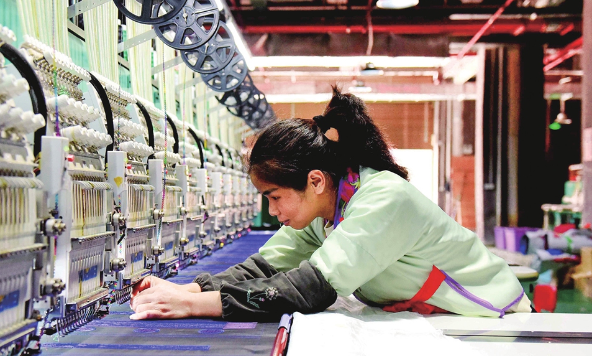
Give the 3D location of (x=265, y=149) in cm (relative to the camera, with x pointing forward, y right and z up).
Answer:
(175, -9, 9)

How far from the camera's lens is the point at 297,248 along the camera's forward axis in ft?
6.96

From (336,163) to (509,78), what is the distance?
842 cm

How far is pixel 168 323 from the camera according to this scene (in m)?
1.62

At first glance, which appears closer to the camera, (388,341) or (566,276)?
(388,341)

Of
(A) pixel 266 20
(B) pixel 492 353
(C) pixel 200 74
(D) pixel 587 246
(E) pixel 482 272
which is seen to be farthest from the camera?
(A) pixel 266 20

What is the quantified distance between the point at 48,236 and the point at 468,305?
1.26 metres

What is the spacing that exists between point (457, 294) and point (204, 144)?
2903 mm

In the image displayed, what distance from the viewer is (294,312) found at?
164 centimetres

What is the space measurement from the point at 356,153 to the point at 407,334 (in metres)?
0.59

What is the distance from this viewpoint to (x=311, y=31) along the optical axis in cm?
846

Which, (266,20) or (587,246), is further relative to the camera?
(266,20)

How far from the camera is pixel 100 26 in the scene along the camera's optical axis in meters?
2.39

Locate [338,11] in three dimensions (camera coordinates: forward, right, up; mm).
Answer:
(8161, 605, 2364)

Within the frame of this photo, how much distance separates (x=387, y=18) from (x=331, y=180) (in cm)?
690

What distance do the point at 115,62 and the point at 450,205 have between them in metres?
11.0

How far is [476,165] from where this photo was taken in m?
10.5

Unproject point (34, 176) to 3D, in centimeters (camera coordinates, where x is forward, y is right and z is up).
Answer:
(132, -63, 0)

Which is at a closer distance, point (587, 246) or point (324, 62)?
point (587, 246)

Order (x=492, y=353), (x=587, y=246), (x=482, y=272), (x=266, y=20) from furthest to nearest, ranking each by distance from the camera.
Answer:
(x=266, y=20) → (x=587, y=246) → (x=482, y=272) → (x=492, y=353)

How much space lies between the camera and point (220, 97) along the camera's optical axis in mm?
5514

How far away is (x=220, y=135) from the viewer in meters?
5.88

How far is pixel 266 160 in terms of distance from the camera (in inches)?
68.4
